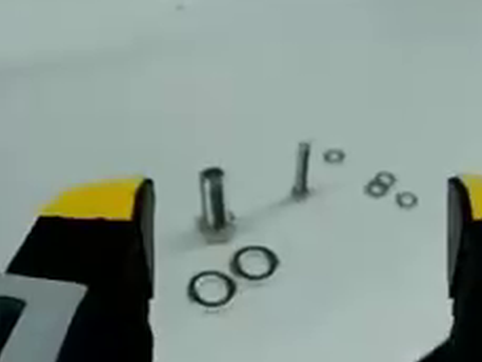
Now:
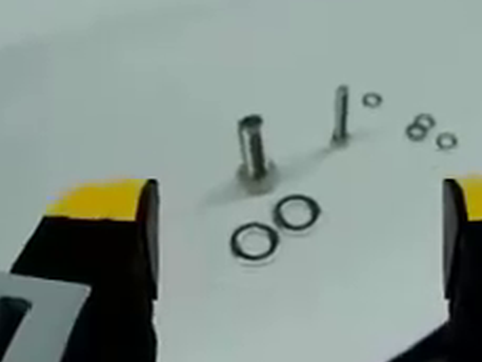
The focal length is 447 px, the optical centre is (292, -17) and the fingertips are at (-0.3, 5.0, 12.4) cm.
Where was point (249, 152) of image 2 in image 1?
[209, 202]
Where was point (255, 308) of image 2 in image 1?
[214, 351]
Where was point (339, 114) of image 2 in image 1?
[300, 169]
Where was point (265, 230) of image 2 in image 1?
[223, 278]
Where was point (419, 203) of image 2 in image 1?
[378, 257]
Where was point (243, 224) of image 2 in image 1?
[201, 271]
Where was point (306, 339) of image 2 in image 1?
out of view
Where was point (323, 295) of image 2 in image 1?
[279, 343]
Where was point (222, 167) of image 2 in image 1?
[183, 215]
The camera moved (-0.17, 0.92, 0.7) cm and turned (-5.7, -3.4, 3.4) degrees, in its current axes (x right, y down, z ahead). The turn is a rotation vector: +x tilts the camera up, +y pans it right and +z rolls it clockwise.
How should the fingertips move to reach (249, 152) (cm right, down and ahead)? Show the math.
In image 1: (209, 202)
Lens distortion: too large to triangulate
Estimated depth ≈ 31.2 cm
Right of the camera ≈ -3.2 cm
Down from the camera ≈ 12.4 cm
From the fingertips = (right, down, depth) − fingertips = (-3.2, 12.4, 31.2) − (-0.3, 5.0, 12.4) = (-2.9, 7.4, 18.8) cm
Between the fingers? no
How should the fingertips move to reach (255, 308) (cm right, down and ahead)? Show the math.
In image 1: (214, 351)
Lens distortion: too large to triangulate
Estimated depth ≈ 23.2 cm
Right of the camera ≈ -2.4 cm
Down from the camera ≈ 21.0 cm
From the fingertips = (right, down, depth) − fingertips = (-2.4, 21.0, 23.2) − (-0.3, 5.0, 12.4) = (-2.1, 16.0, 10.8) cm
Between the fingers? no
